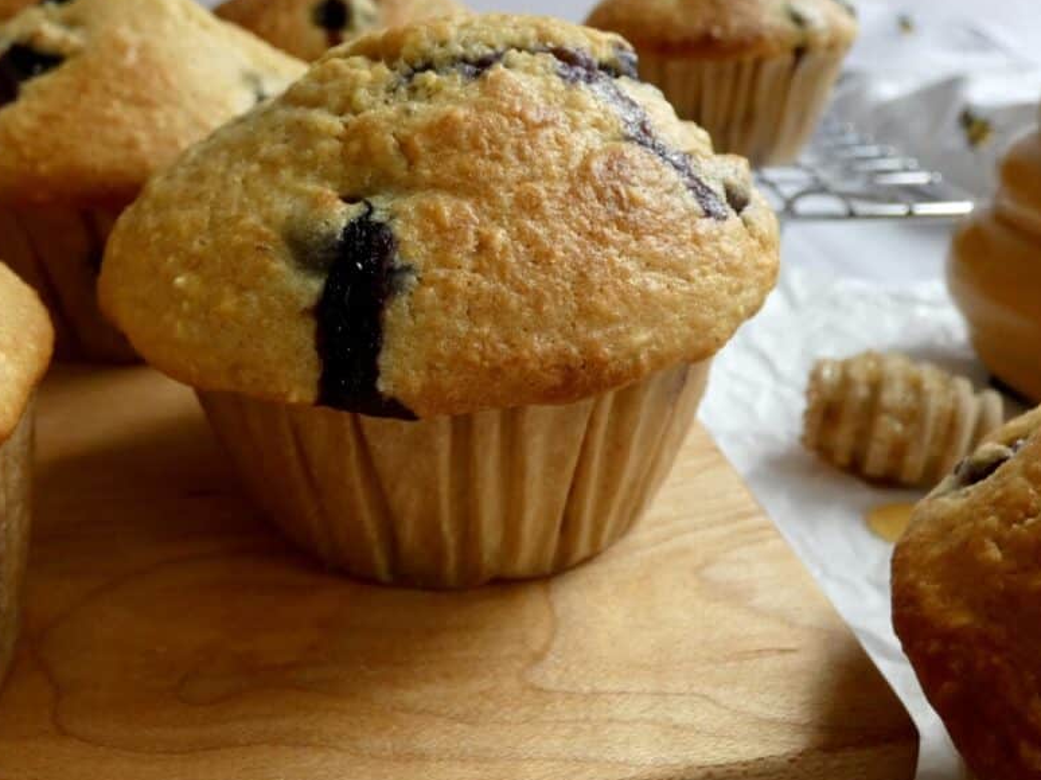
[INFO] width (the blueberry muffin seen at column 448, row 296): 0.078 meters.
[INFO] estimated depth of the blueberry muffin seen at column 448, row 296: 0.189 meters.
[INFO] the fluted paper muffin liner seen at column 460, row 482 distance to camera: 0.206 meters.
